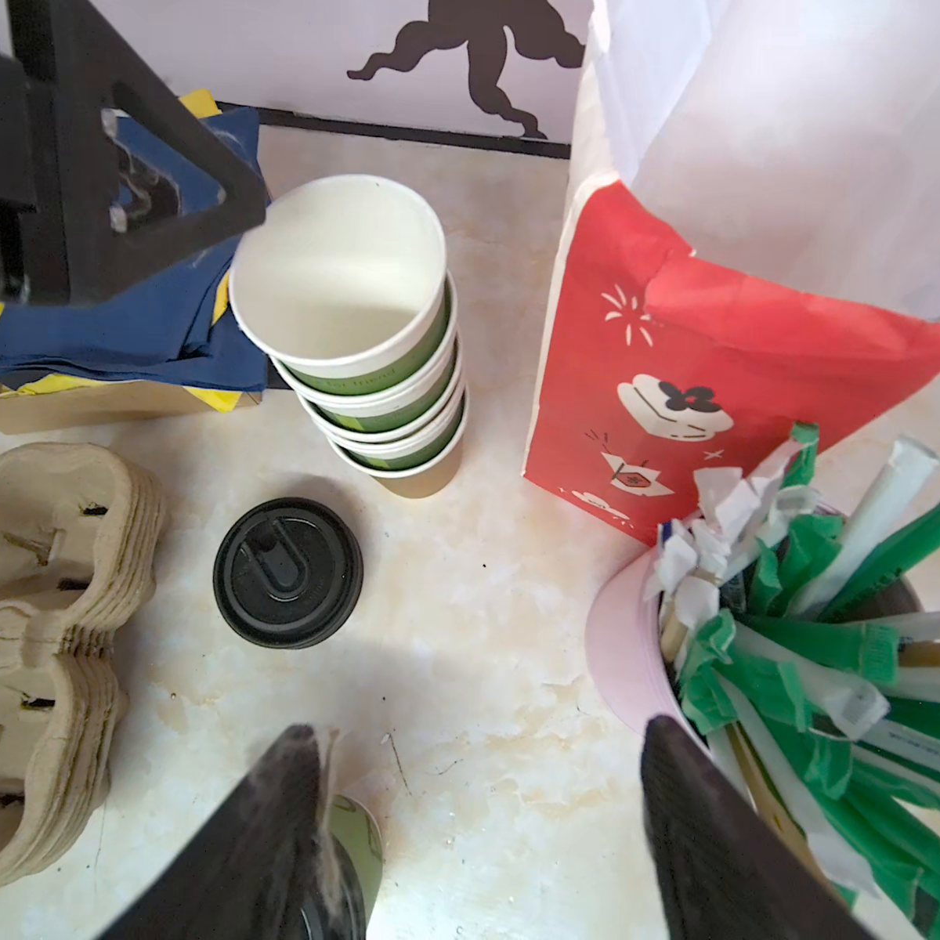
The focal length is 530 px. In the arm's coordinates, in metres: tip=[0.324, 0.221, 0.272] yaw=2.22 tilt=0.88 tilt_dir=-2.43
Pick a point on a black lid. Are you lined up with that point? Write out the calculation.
Black lid: pixel (287, 576)
Where the gripper would land if lowered vertically: (503, 706)
Offset right in the image ≈ -0.129 m
Offset up in the image ≈ 0.072 m
Image right, in the arm's axes = (cos(yaw), sin(yaw)) = (cos(2.22), sin(2.22)) = (-0.605, 0.797)
Image up, in the arm's axes = (-sin(yaw), cos(yaw)) = (-0.797, -0.605)
Move = offset right × image right + offset up × image up = -0.129 × (-0.605, 0.797) + 0.072 × (-0.797, -0.605) = (0.021, -0.146) m
Goal = tip + move = (0.324, 0.221) + (0.021, -0.146) = (0.345, 0.075) m
Distance to move = √(0.021² + (-0.146)²) = 0.148 m
Lined up (within 0.02 m)? 0.148 ≥ 0.02, so no
